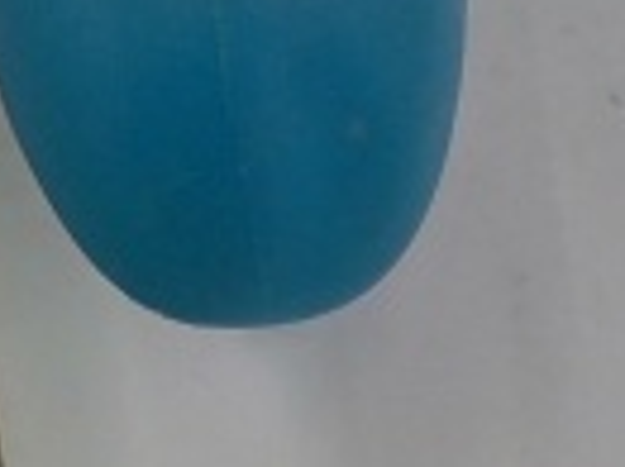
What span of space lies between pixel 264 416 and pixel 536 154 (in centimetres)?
9.6

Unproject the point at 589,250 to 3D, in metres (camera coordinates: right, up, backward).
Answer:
(0.070, -0.005, -0.264)

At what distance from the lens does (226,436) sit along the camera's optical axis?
0.26m

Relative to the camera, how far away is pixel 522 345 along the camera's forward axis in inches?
10.30

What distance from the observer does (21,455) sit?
258 mm

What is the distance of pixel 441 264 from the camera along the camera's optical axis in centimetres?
26.3

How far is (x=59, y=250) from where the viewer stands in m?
0.26

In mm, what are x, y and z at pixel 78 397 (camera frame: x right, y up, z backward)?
(-59, -42, -259)

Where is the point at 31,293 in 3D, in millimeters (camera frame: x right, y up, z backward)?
(-71, -15, -261)

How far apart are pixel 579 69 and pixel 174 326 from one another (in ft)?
0.40

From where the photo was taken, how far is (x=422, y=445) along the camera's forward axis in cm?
25.9

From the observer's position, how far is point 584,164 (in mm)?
265

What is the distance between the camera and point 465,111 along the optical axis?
10.47 inches

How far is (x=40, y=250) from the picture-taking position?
261 millimetres
